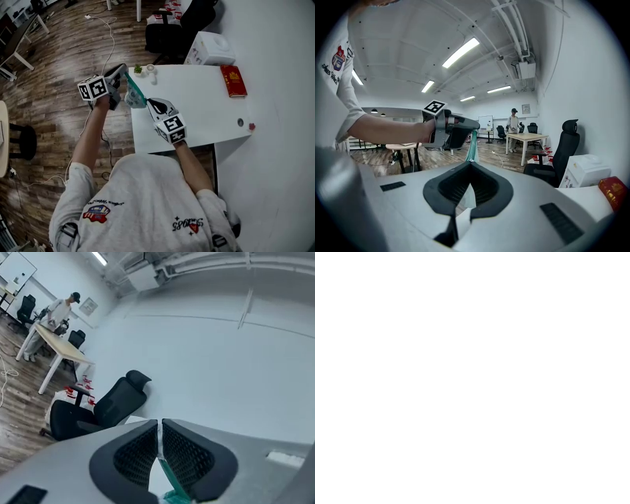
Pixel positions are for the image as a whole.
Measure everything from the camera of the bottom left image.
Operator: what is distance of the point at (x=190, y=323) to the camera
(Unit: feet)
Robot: 4.7 feet
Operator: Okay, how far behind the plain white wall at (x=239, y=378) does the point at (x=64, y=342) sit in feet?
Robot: 3.8 feet
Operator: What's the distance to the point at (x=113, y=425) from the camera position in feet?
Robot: 3.5 feet
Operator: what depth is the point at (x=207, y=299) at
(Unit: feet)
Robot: 4.7 feet
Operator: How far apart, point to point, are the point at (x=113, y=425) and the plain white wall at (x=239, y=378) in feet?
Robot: 3.9 feet
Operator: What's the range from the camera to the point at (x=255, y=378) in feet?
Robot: 2.6 feet
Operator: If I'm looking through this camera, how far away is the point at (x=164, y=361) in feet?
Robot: 4.6 feet
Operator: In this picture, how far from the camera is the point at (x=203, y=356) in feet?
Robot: 3.7 feet
